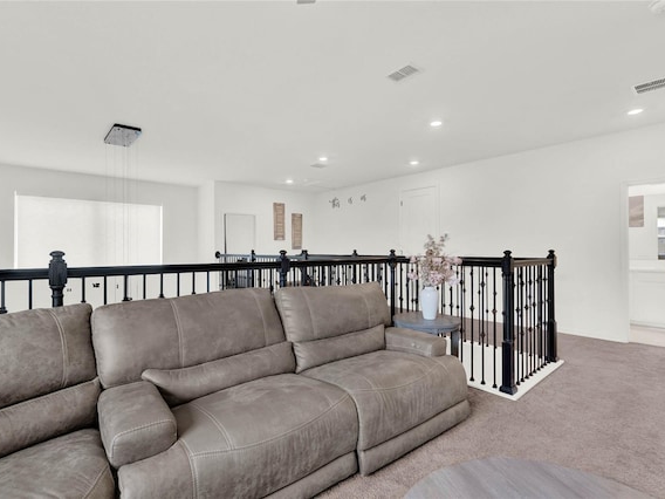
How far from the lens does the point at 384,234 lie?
25.0ft

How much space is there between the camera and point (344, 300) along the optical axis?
266cm

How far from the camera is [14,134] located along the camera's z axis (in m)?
4.47

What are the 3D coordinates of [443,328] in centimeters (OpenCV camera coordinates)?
(89, 63, 273)

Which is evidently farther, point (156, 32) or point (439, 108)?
point (439, 108)

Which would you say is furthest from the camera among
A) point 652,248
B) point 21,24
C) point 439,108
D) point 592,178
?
point 652,248

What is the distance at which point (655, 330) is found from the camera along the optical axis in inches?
200

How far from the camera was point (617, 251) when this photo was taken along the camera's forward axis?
451 centimetres

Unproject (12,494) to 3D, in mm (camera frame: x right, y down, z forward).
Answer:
(-990, 759, 1082)

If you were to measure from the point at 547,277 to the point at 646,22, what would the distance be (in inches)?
93.5

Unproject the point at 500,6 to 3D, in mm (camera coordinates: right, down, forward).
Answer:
(1087, -1569, 2197)

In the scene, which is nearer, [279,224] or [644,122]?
[644,122]

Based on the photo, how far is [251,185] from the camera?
322 inches

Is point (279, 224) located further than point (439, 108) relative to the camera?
Yes

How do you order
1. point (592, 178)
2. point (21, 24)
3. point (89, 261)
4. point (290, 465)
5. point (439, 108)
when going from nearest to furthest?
point (290, 465) < point (21, 24) < point (439, 108) < point (592, 178) < point (89, 261)

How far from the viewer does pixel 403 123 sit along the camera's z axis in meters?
4.24

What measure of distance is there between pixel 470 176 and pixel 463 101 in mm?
2717

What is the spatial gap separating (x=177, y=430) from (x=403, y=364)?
1359 mm

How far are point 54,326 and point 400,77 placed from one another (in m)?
3.10

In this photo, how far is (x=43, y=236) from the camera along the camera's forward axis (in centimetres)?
641

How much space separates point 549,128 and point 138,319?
4969 mm

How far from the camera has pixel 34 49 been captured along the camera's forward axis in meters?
2.64

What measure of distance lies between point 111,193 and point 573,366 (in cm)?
821
